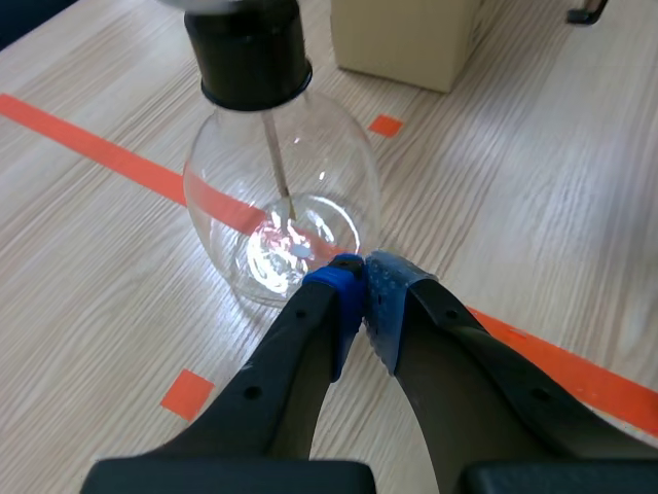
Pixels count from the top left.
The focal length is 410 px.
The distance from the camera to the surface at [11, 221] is 11 inches.
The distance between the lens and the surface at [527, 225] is 9 inches.
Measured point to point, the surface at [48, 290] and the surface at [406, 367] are 9 inches apart.
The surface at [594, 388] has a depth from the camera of 7 inches.
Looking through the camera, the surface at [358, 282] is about 5 inches away.
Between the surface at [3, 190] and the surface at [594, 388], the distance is 15 inches.
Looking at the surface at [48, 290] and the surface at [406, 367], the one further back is the surface at [48, 290].
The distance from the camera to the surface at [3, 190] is 11 inches.
